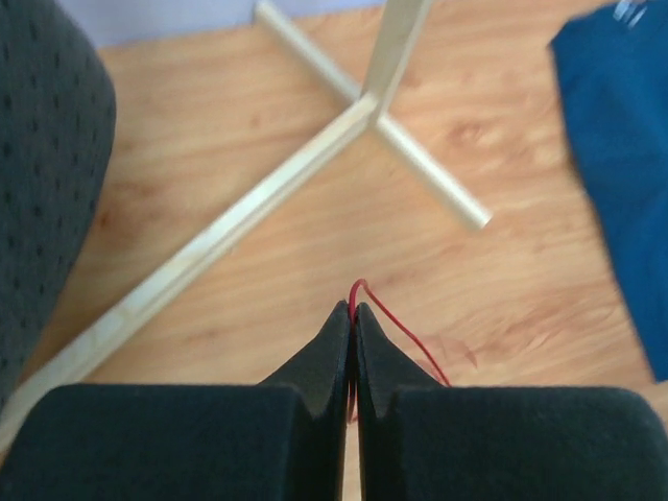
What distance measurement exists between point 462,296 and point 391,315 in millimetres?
64

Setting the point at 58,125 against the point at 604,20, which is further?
the point at 604,20

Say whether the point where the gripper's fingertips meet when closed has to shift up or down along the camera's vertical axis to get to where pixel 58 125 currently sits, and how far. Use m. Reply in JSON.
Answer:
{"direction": "up", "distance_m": 0.089}

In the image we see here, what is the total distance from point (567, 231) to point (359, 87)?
23.0 cm

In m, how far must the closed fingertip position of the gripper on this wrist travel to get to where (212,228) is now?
0.193

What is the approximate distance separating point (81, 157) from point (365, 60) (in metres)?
0.260

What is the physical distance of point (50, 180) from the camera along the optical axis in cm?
25.3

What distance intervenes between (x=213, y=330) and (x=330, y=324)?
24.2 cm

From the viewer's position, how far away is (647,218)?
385mm

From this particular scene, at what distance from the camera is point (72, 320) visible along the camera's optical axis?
33.3 cm

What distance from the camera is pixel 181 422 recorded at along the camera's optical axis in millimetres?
33

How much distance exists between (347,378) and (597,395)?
0.057 m

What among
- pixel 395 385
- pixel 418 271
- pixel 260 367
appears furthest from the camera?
pixel 418 271

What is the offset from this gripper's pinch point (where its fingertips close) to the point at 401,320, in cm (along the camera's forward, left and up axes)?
(21.1, -4.8, -3.7)

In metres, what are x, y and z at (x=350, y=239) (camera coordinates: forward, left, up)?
(0.373, -0.014, 0.009)

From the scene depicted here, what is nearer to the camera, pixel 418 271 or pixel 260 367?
pixel 260 367

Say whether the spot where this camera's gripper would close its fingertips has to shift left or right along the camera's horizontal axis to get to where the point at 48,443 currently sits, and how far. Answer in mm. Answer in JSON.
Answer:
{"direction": "left", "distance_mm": 27}

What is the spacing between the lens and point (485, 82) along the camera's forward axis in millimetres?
428

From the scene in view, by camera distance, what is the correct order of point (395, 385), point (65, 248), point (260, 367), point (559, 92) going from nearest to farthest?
point (395, 385)
point (65, 248)
point (260, 367)
point (559, 92)

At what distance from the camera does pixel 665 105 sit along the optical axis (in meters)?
0.418

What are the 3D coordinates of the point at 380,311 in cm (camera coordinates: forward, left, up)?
(36.0, -3.8, -4.9)

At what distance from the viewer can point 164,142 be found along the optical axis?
377 mm

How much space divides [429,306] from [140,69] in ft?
1.037

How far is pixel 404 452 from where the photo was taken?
34 millimetres

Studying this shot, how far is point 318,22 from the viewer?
425 mm

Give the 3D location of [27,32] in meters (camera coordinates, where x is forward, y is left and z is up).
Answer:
(0.218, 0.144, 0.103)

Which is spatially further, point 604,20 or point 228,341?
point 604,20
